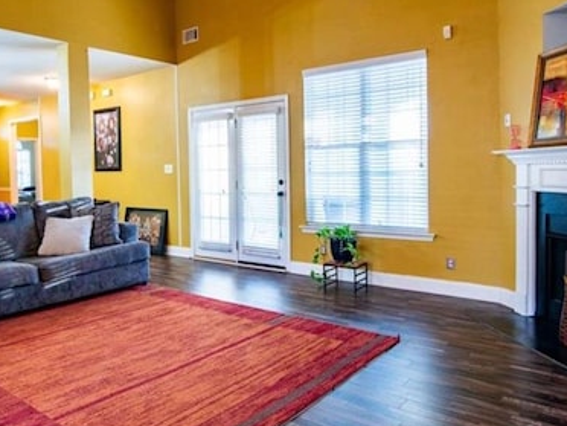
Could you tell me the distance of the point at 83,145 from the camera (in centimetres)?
572

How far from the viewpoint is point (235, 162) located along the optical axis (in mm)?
6247

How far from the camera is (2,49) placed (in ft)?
17.9

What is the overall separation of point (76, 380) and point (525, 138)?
379 cm

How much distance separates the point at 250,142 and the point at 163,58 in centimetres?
181

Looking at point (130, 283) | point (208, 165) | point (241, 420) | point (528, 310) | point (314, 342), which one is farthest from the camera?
point (208, 165)

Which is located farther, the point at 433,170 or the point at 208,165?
the point at 208,165

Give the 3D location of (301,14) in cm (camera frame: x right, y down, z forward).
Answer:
(19, -223, 551)

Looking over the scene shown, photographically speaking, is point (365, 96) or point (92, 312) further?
point (365, 96)

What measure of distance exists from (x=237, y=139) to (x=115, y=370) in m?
3.69

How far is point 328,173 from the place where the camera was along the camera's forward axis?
5.53m

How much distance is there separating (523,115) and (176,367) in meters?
3.35

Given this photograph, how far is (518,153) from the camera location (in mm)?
4074

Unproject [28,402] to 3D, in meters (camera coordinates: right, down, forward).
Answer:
(-1.38, 1.02, 2.63)

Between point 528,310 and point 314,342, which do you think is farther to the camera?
point 528,310

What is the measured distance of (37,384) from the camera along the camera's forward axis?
2.86 metres

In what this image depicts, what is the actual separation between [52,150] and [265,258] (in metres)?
4.97

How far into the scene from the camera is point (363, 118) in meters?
5.22

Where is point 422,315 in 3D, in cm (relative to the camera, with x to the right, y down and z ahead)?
(113, 83, 430)

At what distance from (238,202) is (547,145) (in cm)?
352

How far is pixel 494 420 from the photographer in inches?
102

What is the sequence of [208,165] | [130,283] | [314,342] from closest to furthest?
[314,342], [130,283], [208,165]

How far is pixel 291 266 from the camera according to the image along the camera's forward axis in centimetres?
590
